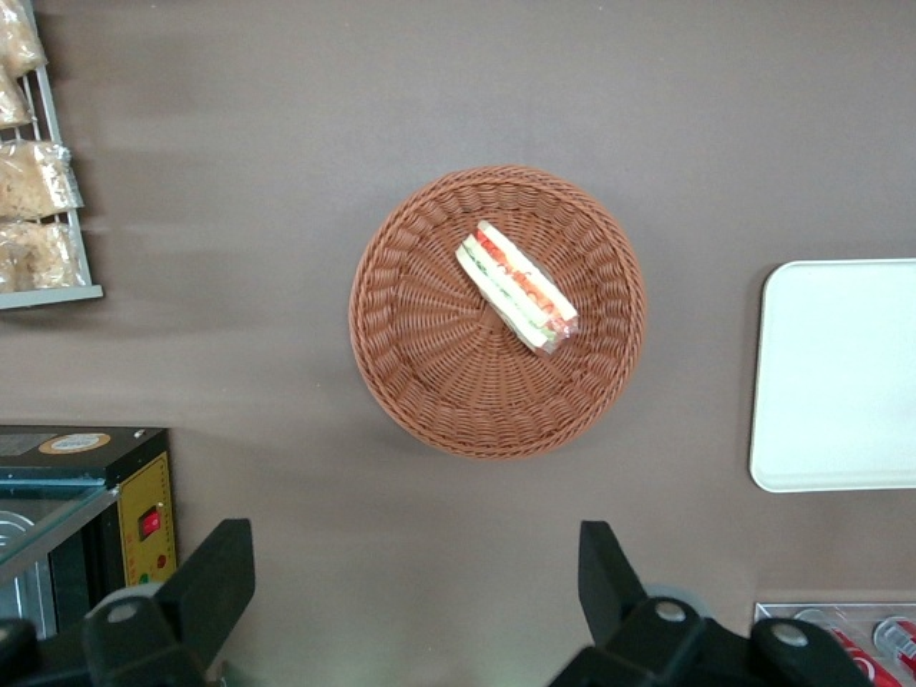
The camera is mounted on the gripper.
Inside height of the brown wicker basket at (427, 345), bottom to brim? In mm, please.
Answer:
47
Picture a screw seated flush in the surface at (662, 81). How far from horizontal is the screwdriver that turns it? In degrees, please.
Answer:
90
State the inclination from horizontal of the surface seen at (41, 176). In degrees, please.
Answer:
9
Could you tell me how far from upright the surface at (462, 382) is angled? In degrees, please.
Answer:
89
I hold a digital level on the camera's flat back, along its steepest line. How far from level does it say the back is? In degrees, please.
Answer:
10
